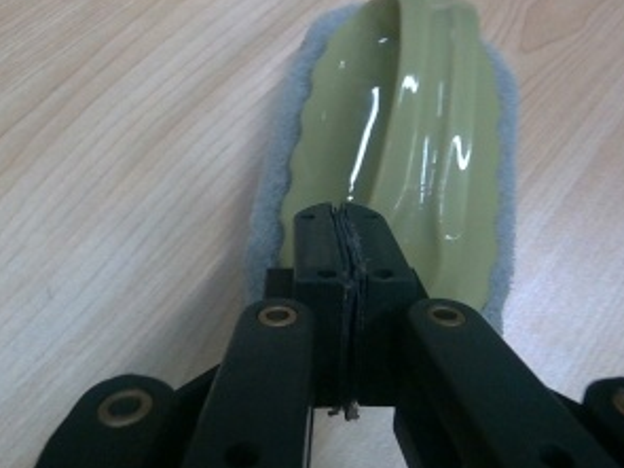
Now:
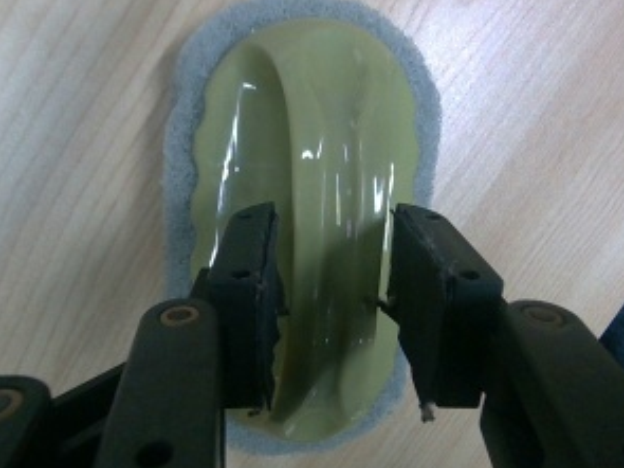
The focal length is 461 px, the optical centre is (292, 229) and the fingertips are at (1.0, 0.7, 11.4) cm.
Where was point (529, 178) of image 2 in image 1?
[614, 181]
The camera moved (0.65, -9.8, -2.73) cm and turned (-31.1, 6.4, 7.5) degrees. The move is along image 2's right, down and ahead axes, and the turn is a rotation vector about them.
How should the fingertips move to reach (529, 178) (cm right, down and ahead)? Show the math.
In image 1: (614, 181)
Lens distortion: small
Corrected for the turn = (614, 181) rotated by (31.1, -6.4, -7.5) degrees = (585, -154)
Parallax in y = -154 − 178 = -332 px
Pixels from centre = -154 − 229 = -383 px
Depth = (focal length × move down − pixels from centre × move ahead) / parallax = (461 × (-9.8) − (-383) × (-2.73)) / (-332) = (-4517.8 − 1045.59) / (-332) = -5563.39 / (-332) = 16.8 cm
Right of the camera = (x − centre x) × depth / focal length = (529 − 292) × 16.8 / 461 = 8.6 cm
Down from the camera = (y − centre y) × depth / focal length = (178 − 229) × 16.8 / 461 = -1.9 cm
Offset = (right, down, depth) − fingertips = (8.6, -1.9, 16.8) − (1.0, 0.7, 11.4) = (7.6, -2.6, 5.4) cm
Between the fingers? no
